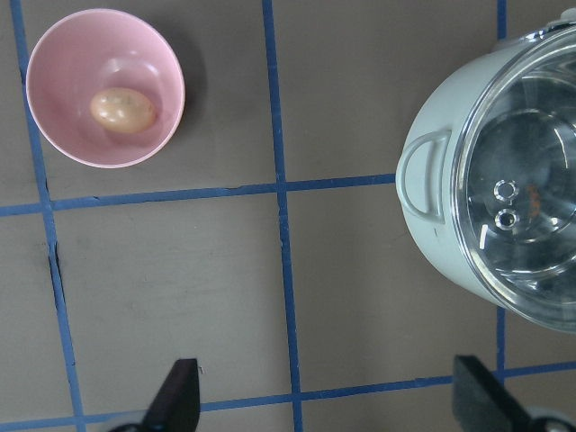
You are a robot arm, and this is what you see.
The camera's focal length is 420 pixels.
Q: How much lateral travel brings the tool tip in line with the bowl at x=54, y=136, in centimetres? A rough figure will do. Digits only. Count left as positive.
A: 22
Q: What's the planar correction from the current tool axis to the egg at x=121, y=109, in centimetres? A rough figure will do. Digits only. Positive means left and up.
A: 17, 13
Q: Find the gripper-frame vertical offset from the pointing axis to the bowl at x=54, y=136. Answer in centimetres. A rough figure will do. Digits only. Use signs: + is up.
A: 11
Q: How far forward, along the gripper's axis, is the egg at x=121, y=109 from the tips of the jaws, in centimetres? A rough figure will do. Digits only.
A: 25
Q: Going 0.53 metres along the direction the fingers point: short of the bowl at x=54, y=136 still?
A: nope
